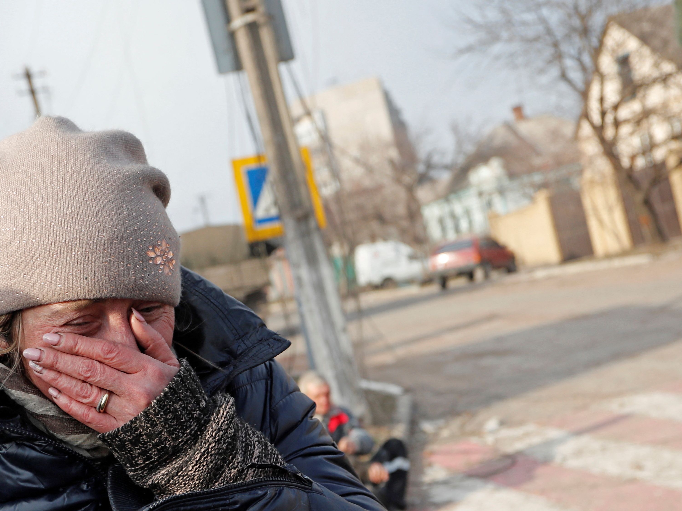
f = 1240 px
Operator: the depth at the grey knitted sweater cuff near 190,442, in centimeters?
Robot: Its depth is about 108.2 cm.
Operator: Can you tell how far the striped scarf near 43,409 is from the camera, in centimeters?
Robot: That's 115.0 cm.
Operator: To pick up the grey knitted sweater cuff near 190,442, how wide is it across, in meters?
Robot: Around 0.105 m, I'd say.
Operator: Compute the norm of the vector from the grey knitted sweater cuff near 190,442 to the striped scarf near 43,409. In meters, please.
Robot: Estimated: 0.162 m.
